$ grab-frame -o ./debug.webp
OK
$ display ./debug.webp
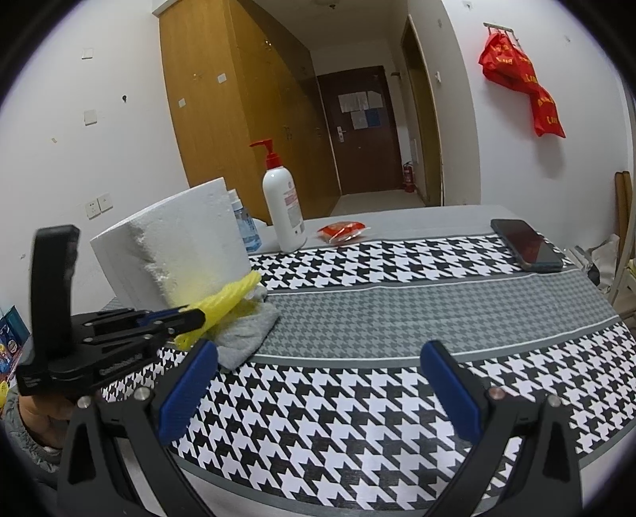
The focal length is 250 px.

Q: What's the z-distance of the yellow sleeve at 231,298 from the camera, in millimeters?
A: 236 millimeters
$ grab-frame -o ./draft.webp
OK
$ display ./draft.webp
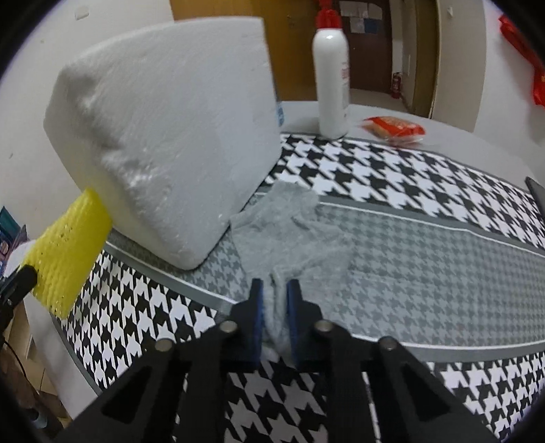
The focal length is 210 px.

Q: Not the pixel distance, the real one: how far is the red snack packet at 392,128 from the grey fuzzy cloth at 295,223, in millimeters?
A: 193 millimeters
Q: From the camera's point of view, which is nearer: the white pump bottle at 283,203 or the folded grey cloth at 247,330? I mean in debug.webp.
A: the folded grey cloth
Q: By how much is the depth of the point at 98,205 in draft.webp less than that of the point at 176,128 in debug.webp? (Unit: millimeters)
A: 1168 millimeters
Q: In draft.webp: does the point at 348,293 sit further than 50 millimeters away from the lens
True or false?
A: true
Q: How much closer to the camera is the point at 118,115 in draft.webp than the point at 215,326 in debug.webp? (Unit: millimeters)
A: 173 millimeters
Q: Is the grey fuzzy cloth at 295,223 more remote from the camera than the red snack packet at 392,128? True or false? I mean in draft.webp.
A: false
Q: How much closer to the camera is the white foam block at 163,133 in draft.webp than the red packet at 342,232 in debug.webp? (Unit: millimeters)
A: 302 millimeters
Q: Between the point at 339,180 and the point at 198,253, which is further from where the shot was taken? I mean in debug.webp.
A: the point at 339,180
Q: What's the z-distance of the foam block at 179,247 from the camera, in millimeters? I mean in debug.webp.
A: 251 millimeters
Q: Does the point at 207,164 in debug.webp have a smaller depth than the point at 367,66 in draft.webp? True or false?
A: true
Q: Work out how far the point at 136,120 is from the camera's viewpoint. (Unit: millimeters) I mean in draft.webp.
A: 78 millimeters
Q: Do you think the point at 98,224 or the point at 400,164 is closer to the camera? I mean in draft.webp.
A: the point at 98,224
